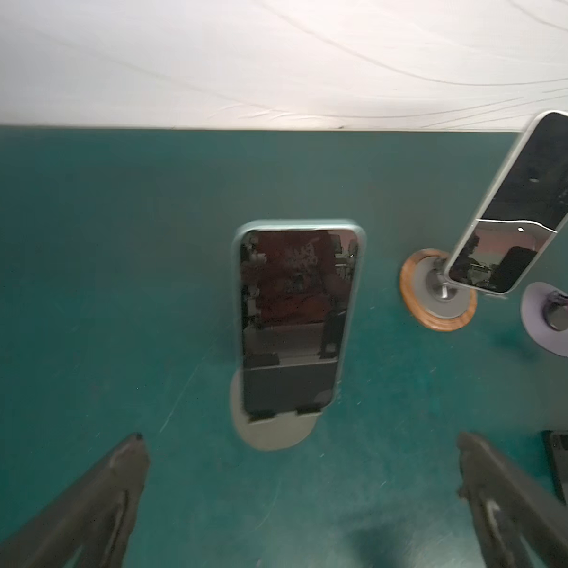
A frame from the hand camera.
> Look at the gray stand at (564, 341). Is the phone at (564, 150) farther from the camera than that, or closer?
closer
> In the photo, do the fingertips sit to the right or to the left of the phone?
left
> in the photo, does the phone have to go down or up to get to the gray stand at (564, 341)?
down
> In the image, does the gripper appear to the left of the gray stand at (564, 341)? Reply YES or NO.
YES
